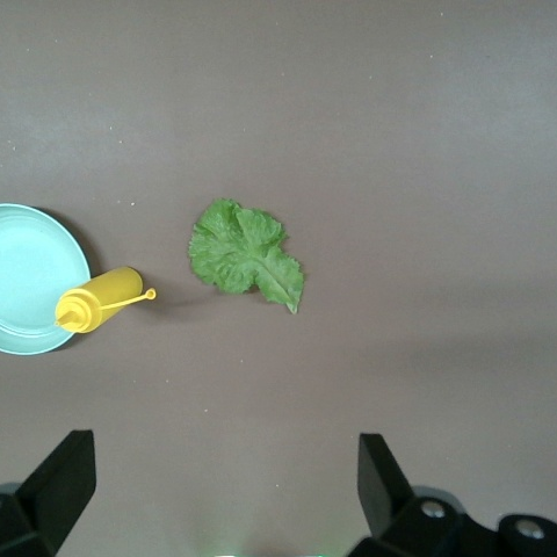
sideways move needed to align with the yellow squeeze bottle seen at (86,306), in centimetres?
Left by 15.8cm
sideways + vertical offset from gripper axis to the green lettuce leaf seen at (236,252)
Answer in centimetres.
Left by 1.6cm, up by 4.8cm
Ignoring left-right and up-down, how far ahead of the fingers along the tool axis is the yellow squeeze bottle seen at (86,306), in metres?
0.280m
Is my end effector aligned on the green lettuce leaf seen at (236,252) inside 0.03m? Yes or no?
No
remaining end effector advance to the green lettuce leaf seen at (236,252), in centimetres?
40.9cm
